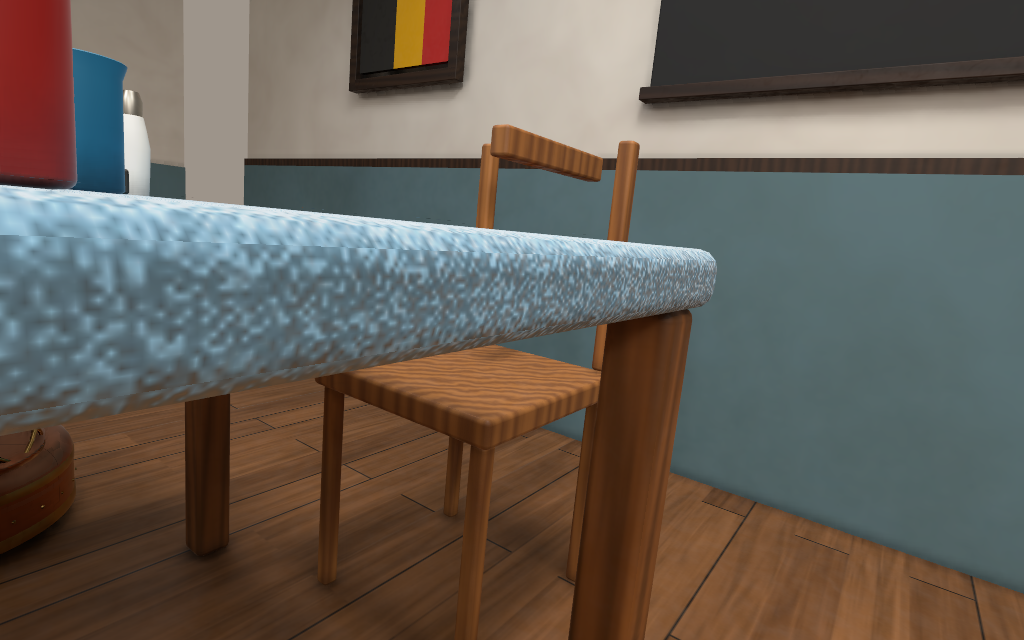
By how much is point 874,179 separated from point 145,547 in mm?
1995

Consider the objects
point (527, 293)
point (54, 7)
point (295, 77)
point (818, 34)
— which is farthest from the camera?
point (295, 77)

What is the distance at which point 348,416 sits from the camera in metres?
2.07

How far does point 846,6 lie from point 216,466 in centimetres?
191.6

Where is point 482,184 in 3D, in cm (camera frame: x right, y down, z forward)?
(-7.1, -32.7, 130.4)

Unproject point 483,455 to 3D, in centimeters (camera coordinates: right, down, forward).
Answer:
(-4.4, 20.8, 82.9)

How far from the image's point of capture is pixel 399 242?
0.21m

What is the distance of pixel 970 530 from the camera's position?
1.38m

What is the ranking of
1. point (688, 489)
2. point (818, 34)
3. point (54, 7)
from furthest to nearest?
point (688, 489), point (818, 34), point (54, 7)

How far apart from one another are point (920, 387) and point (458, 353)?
1.22m

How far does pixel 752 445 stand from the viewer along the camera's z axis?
167.6 cm

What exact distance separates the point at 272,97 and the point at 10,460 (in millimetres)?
2588

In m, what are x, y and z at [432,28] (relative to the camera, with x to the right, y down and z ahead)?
(-0.337, -1.237, 2.288)

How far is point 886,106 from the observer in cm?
142.9

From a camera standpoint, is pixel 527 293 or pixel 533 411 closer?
pixel 527 293

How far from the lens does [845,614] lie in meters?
1.19

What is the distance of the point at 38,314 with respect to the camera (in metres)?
0.12

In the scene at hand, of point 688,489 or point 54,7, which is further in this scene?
point 688,489

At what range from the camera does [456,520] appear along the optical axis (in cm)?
141.4

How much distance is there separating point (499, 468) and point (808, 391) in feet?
3.15

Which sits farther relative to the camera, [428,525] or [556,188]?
[556,188]

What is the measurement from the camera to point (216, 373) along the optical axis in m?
0.16

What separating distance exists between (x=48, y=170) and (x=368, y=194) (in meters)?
2.58
